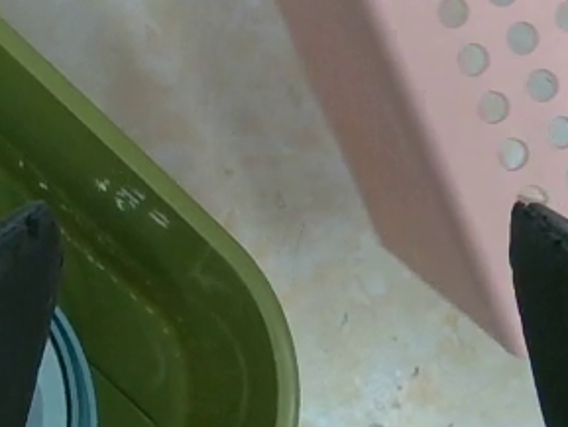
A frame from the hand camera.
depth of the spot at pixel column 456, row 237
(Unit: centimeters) 23.5 centimeters
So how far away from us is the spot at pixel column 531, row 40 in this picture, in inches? 8.5 inches
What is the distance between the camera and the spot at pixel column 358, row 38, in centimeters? 24.0 centimeters
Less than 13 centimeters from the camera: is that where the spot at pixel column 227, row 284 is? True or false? false
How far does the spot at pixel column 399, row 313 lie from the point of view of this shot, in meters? 0.482 meters
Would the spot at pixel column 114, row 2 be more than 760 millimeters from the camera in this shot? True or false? false
